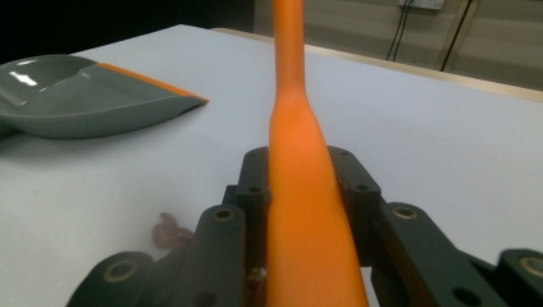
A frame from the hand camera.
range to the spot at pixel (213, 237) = 6.2 cm.
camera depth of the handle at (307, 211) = 7.7 cm.
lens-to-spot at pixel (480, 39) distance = 114.0 cm.
